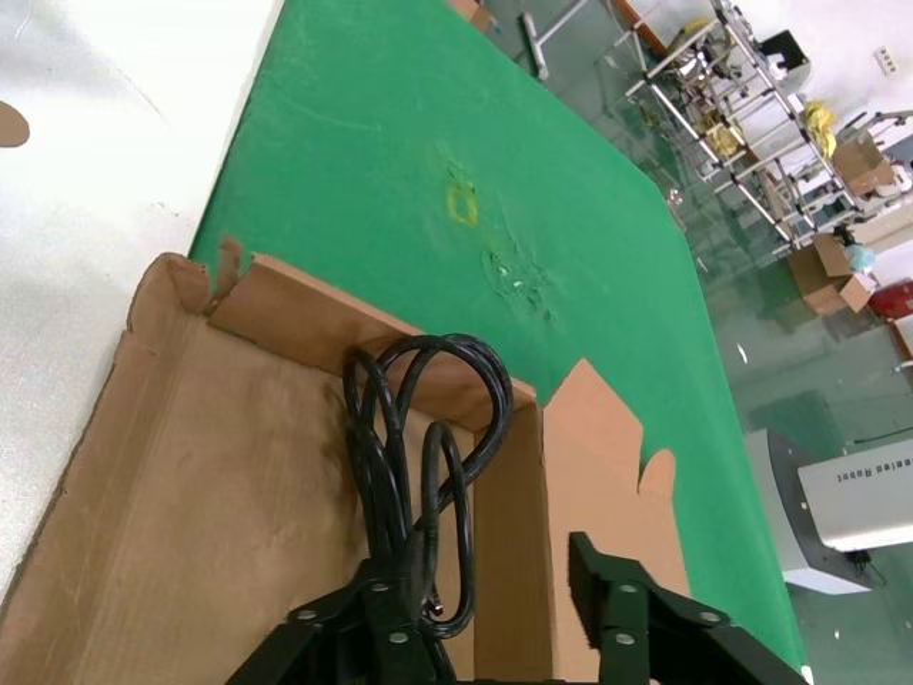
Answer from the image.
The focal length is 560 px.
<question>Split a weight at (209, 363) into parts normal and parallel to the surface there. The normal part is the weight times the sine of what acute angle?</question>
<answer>87 deg</answer>
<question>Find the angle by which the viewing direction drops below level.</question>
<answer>41 deg</answer>
